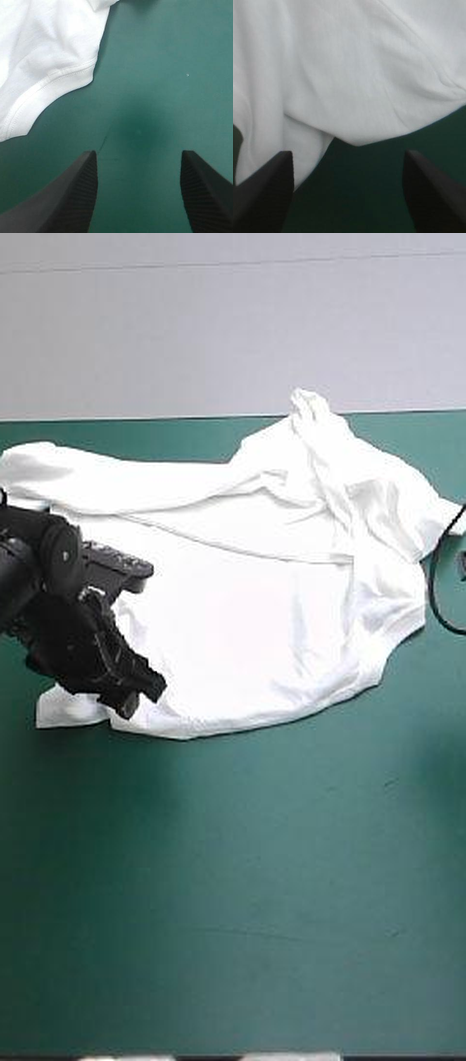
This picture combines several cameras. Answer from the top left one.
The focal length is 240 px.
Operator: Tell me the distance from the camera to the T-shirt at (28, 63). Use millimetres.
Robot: 248
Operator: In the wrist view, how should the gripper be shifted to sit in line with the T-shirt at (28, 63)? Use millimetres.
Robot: left by 111, up by 25
